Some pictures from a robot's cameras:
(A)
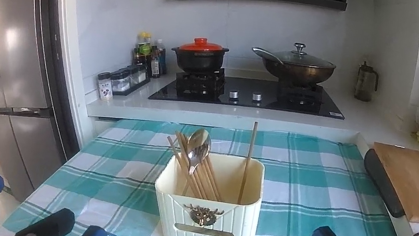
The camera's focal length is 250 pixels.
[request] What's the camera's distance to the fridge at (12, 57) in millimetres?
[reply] The depth is 819 millimeters.
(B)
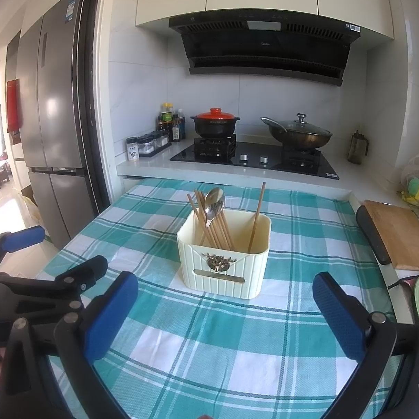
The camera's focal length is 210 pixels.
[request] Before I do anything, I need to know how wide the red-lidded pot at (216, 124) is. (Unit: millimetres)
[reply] Roughly 203 millimeters.
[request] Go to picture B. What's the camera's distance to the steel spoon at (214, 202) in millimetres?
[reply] Approximately 417 millimeters.
